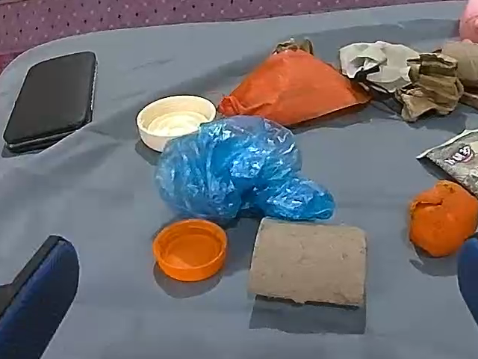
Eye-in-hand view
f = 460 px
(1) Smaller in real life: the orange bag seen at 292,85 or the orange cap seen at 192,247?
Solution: the orange cap
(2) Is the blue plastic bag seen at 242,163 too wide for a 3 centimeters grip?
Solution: yes
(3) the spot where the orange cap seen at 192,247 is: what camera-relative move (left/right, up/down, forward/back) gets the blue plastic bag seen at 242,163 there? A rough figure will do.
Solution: 3 centimeters to the left, 5 centimeters down and 1 centimeter back
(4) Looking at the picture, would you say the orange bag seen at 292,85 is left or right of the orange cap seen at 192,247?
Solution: right
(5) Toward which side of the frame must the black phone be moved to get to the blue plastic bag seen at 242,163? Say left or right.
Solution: right
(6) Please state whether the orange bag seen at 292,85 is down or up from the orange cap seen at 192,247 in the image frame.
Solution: up
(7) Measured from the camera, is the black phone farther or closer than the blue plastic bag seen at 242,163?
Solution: farther
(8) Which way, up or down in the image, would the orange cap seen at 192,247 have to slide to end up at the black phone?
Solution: up
